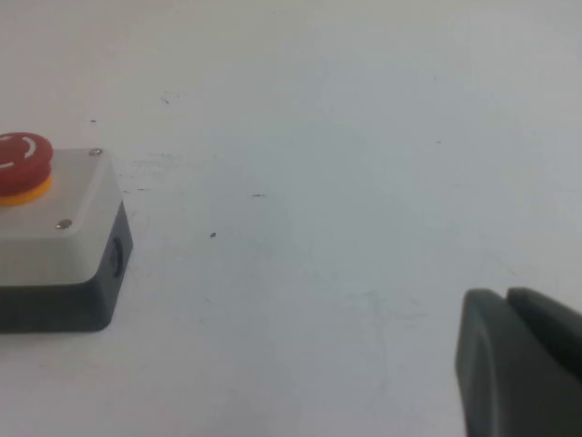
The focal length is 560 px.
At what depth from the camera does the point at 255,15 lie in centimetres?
63.0

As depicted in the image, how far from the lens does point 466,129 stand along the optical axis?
0.436 metres

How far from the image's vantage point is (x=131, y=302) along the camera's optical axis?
0.304m

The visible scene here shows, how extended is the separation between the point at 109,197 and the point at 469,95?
0.320 m

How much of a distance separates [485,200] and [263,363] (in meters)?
0.187

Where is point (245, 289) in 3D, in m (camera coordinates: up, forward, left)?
(-0.039, 0.311, 0.025)

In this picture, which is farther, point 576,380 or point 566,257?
point 566,257

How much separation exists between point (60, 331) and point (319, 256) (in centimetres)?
14.5

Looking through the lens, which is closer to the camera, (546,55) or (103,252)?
(103,252)

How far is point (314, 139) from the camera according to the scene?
430 millimetres

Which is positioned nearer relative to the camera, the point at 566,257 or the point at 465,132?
the point at 566,257

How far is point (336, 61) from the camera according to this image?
535 mm

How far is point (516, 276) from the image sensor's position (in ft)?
1.033

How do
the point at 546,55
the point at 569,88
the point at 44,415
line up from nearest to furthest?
the point at 44,415, the point at 569,88, the point at 546,55

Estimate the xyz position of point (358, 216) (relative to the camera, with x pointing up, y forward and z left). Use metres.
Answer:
(0.001, 0.358, -0.043)

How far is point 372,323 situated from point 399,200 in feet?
0.350

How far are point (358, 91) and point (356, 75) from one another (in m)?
0.033

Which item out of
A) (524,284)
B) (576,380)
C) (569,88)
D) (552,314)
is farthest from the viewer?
(569,88)

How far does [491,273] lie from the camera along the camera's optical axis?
0.317 meters

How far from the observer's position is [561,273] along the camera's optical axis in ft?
1.036

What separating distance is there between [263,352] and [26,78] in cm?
38.4

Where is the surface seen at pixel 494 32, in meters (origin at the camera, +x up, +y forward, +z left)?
(0.189, 0.579, -0.205)

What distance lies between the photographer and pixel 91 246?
26.4 centimetres
